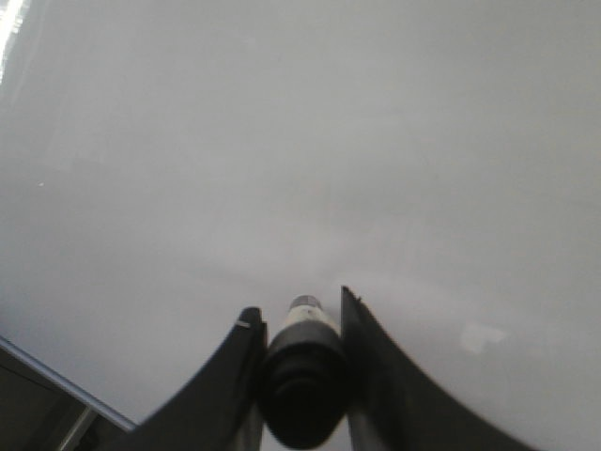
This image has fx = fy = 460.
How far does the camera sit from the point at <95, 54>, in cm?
Roughly 29.1 cm
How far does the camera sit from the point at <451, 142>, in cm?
Roughly 18.9 cm
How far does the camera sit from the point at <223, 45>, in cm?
Roughly 24.0 cm
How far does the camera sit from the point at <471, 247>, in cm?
Roughly 19.8 cm
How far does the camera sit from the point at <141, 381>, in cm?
Roughly 37.7 cm
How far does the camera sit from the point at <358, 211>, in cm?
Roughly 22.2 cm
